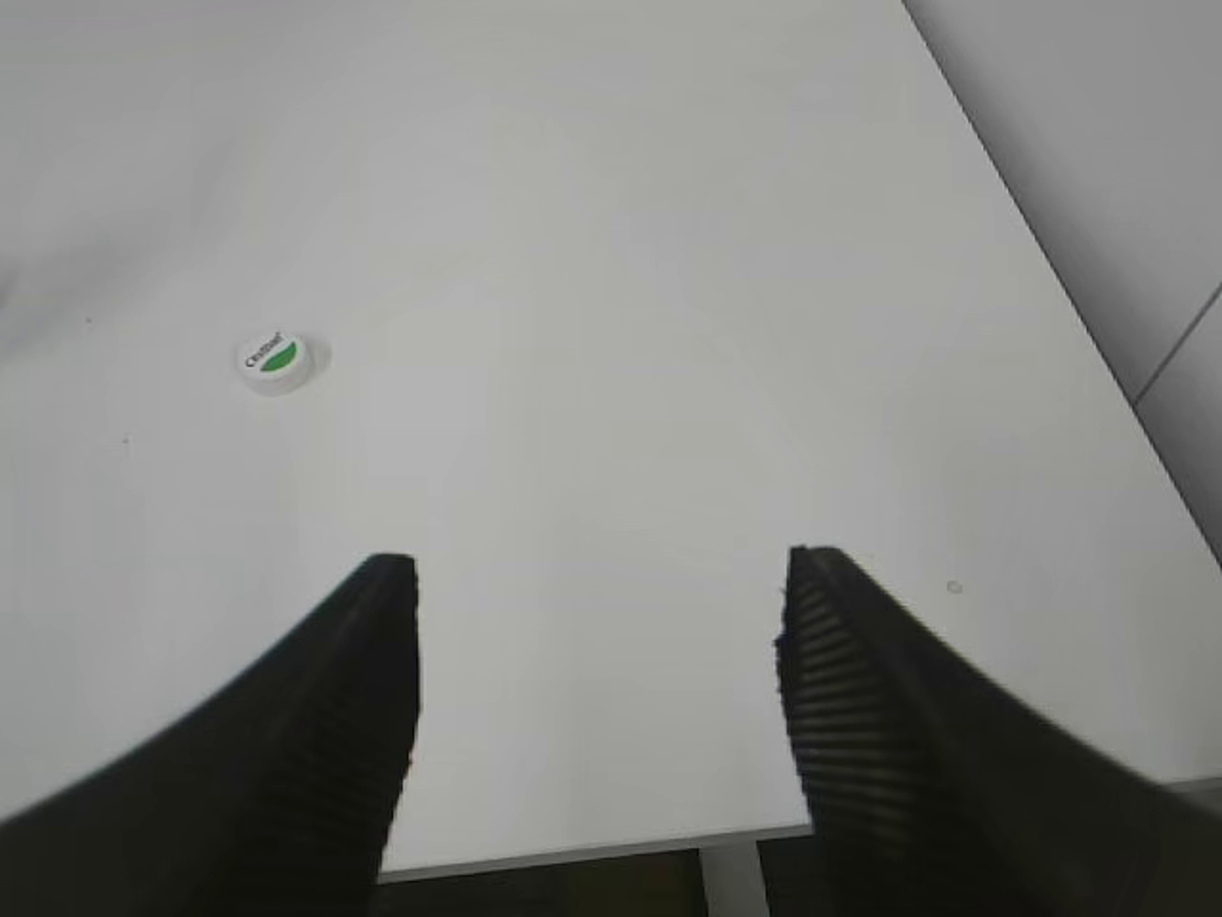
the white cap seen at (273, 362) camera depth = 44cm
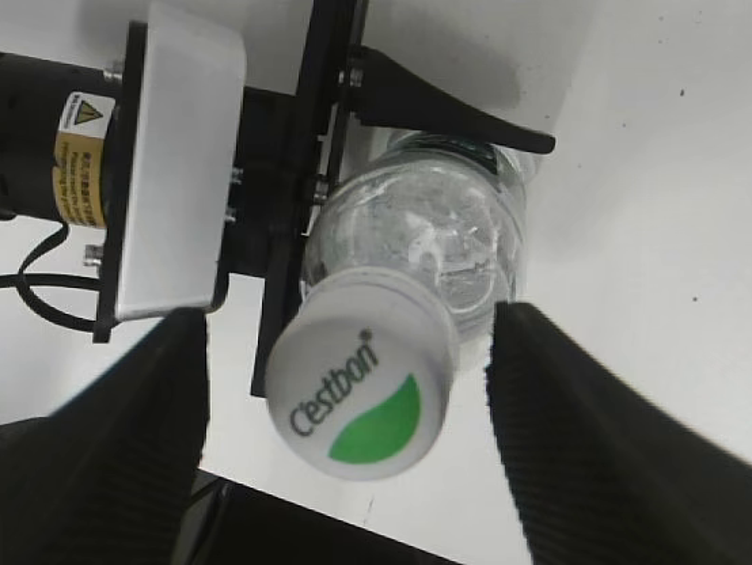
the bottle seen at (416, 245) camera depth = 15cm
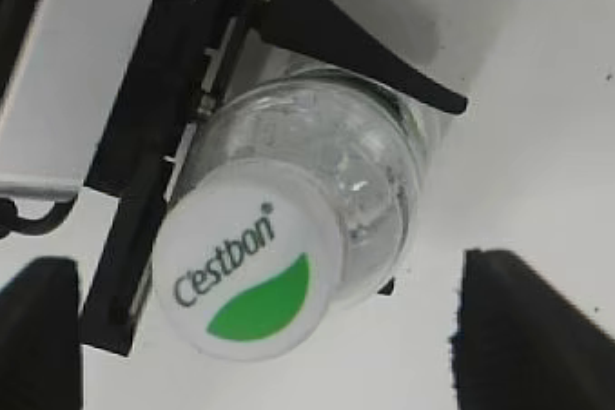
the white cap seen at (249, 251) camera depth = 14cm
